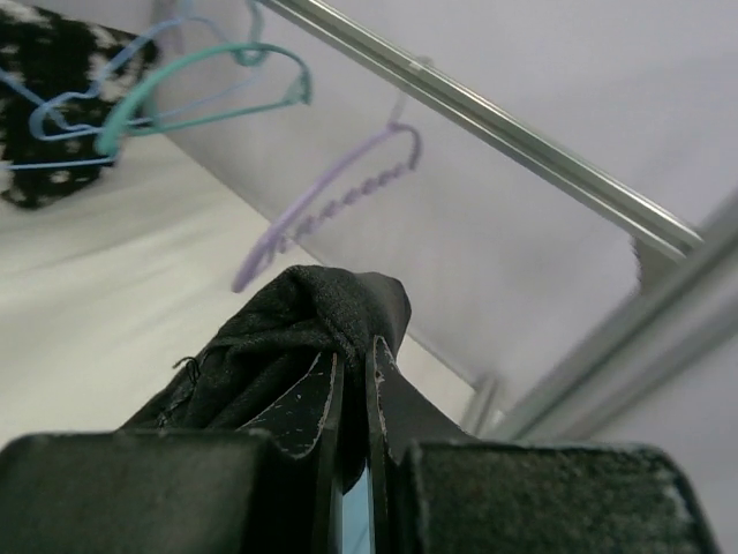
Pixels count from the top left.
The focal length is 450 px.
Tell me which of the spot at [362, 54] and the spot at [382, 339] sits nearer to the lens. spot at [382, 339]
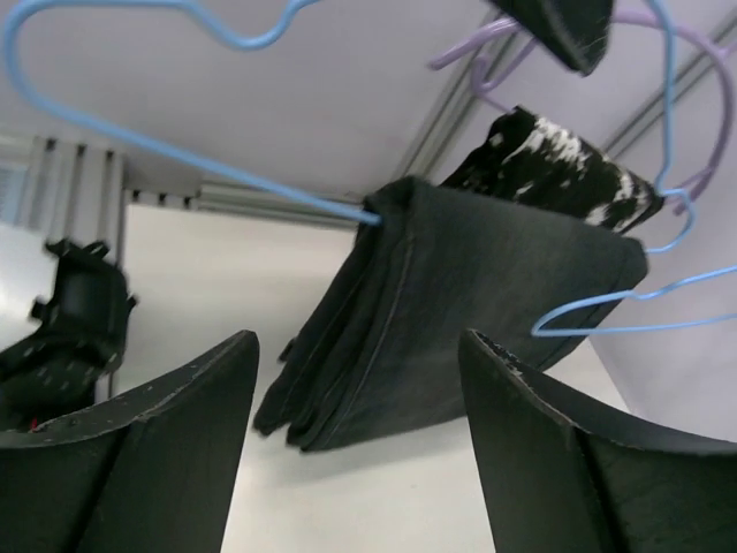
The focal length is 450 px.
Tell me which of the spot at [69, 335] and the spot at [147, 379] sits nearer to the lens. spot at [69, 335]
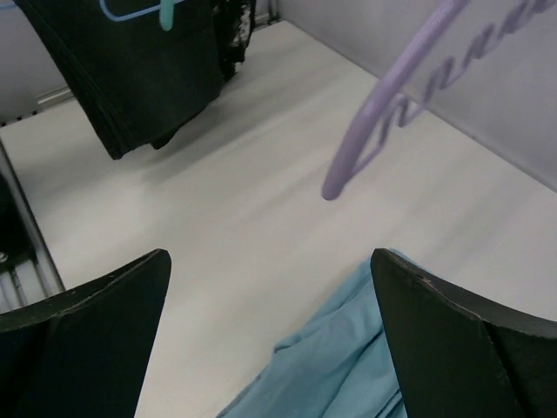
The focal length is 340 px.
Tell me which of the spot at [510, 297] and the spot at [410, 173] sits nearer to the lens. spot at [510, 297]
